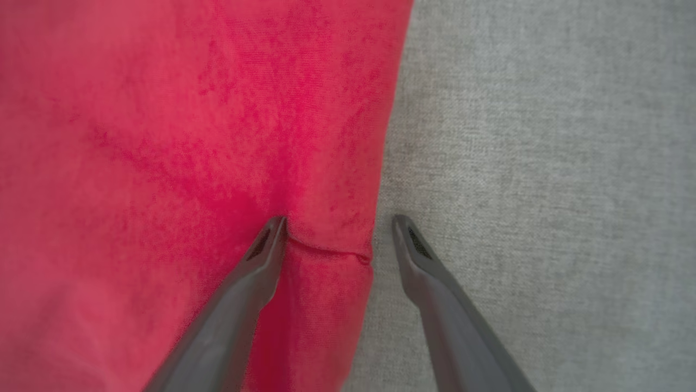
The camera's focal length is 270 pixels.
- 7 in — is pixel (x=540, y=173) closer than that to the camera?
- Yes.
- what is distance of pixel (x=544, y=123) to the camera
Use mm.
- Around 108 mm.
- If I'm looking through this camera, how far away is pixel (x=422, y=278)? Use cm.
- Around 8 cm.
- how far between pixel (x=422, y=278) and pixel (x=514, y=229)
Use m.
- Around 0.06 m.
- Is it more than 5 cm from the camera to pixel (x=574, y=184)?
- Yes.
